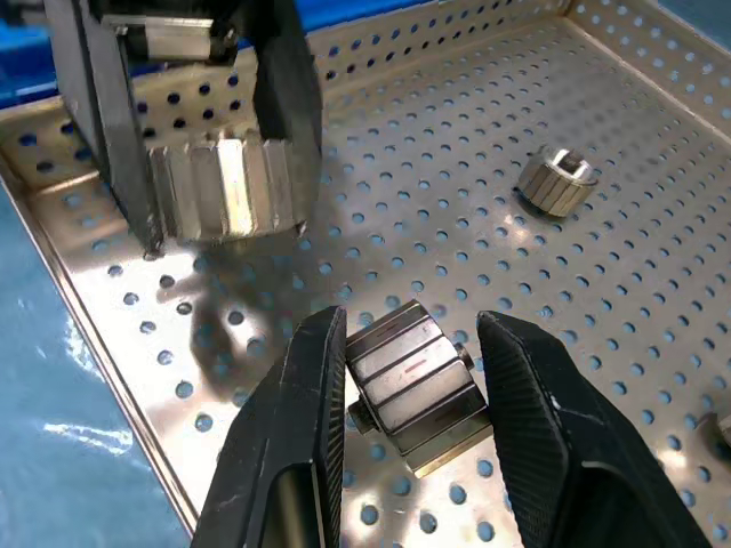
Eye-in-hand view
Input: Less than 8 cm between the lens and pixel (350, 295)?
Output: No.
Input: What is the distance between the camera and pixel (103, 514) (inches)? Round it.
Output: 5 in.
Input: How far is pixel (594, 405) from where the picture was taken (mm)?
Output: 66 mm.
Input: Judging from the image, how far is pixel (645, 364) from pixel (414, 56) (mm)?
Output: 219 mm.
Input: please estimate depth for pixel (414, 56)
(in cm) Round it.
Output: 28 cm.
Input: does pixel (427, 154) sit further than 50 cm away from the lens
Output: No.
